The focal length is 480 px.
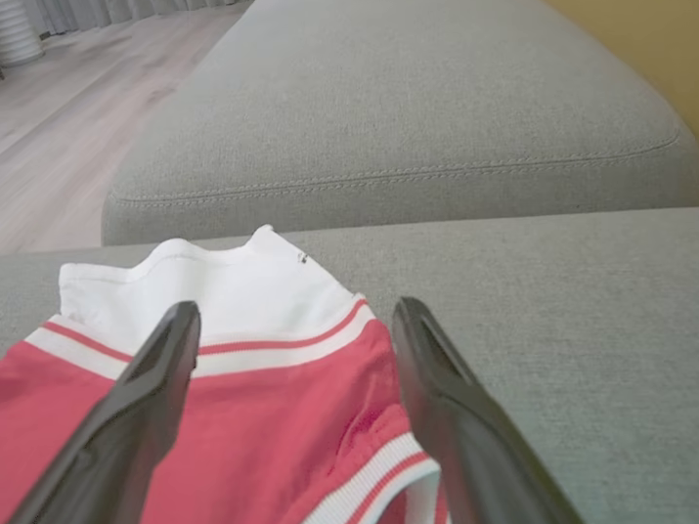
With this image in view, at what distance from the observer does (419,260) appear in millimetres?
247

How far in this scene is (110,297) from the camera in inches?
8.79

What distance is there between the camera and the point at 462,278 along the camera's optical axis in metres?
0.229

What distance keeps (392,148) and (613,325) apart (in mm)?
262

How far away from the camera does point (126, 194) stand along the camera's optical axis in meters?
0.438

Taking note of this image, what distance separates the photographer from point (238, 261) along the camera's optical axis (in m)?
0.247

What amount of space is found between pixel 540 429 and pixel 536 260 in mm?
98

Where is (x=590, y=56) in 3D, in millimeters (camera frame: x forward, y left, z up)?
(523, -243, 208)

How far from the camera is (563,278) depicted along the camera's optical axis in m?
0.224

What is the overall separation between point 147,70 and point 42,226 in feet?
4.161

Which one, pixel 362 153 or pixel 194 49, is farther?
pixel 194 49

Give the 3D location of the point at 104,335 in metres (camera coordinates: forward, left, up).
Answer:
(0.208, 0.112, -0.034)

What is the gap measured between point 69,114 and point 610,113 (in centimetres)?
188.4

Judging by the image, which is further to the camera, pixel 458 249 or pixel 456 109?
pixel 456 109

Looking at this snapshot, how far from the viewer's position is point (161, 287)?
227 millimetres

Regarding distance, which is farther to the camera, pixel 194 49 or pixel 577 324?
pixel 194 49

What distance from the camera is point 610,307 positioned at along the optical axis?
0.206 meters
